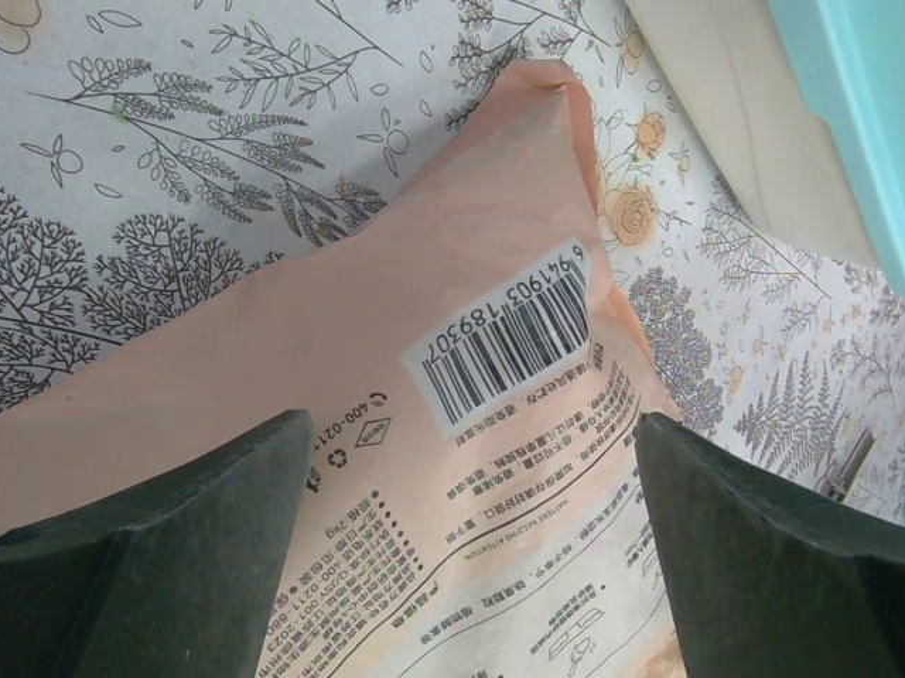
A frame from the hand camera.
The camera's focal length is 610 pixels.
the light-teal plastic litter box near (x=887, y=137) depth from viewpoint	8.4 in
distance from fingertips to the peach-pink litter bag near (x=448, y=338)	1.2 in
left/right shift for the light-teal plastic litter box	Right 5.7 in
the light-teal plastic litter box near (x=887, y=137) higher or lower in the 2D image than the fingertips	Higher
